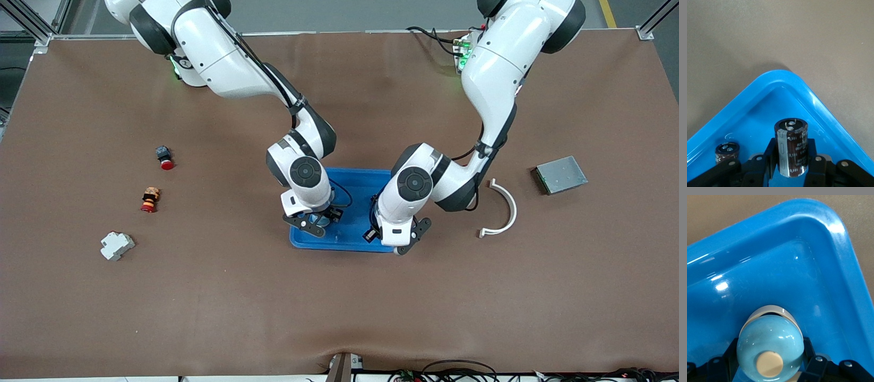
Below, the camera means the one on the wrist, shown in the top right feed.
How long would the dark brown electrolytic capacitor near [792, 148] be if I held it up to a ruler?
=> Roughly 5.2 cm.
Grasp planning: width of the dark brown electrolytic capacitor near [792, 148]?
=> 2.7 cm or so.
Please tell me the depth of the dark brown electrolytic capacitor near [792, 148] as seen from the camera.
=> Close to 12.6 cm.
